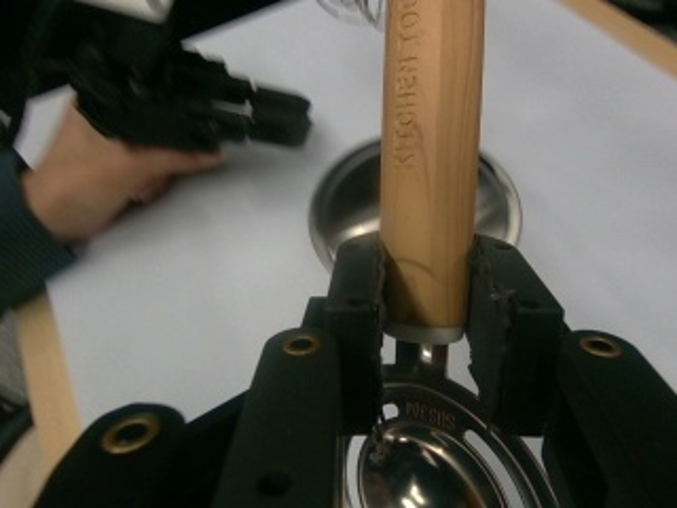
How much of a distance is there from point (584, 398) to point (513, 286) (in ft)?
0.079

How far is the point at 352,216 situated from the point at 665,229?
0.210 meters

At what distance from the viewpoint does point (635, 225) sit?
29.0cm

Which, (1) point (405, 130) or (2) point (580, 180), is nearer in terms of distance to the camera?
(1) point (405, 130)

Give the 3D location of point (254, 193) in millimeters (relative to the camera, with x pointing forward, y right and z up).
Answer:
(352, -62, 45)

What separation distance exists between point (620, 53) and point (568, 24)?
0.188ft

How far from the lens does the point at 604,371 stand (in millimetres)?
63

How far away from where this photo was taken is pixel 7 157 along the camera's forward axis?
0.320m

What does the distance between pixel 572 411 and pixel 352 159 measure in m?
0.303

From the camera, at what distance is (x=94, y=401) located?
289 mm

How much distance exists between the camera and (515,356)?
0.074 meters

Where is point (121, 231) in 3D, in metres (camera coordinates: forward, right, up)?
(0.353, -0.159, 0.016)

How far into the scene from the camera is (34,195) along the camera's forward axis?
0.313m

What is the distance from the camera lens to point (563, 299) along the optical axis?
0.273 metres

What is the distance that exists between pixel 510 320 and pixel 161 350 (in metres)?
0.269

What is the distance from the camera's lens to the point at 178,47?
314 millimetres

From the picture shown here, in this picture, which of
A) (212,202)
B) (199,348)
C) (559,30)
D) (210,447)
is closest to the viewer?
(210,447)

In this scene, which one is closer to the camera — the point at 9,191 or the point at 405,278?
the point at 405,278

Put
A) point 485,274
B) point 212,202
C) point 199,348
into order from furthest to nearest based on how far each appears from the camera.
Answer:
point 212,202 > point 199,348 > point 485,274

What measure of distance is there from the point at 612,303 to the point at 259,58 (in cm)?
36.3

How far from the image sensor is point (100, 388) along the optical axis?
0.959ft

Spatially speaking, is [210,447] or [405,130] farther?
[405,130]

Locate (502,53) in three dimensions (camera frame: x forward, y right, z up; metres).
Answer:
(0.393, 0.145, 0.176)
